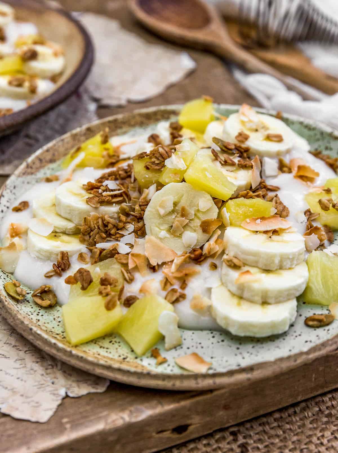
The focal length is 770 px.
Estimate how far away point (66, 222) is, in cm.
32.6
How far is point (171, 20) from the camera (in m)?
0.570
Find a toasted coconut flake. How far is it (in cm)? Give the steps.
Position in the image: (266, 223)
Edges: (241, 224), (290, 223)
Apparent size = √((290 - 241)² + (224 - 223)²) = 49 px
Actual size ≈ 1.9 cm
Distance = focal length × actual size / apparent size = 770 × 1.9 / 49 = 29.9 cm
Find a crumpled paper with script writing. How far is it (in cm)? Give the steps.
Position in the image: (129, 64)
Edges: (79, 17), (177, 81)
Apparent size = √((177 - 79)² + (81 - 17)²) = 117 px
Actual size ≈ 8.1 cm
Distance = focal length × actual size / apparent size = 770 × 8.1 / 117 = 53.3 cm
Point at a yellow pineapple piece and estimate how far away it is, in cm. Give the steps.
Position in the image: (89, 319)
Edges: (64, 325), (121, 311)
Apparent size = √((121 - 64)² + (325 - 311)²) = 59 px
Actual size ≈ 2.2 cm
Distance = focal length × actual size / apparent size = 770 × 2.2 / 59 = 28.7 cm
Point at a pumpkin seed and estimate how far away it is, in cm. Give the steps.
Position in the image: (319, 320)
Edges: (304, 322), (334, 318)
Apparent size = √((334 - 304)² + (322 - 318)²) = 30 px
Actual size ≈ 1.1 cm
Distance = focal length × actual size / apparent size = 770 × 1.1 / 30 = 28.2 cm
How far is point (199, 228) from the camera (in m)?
0.307
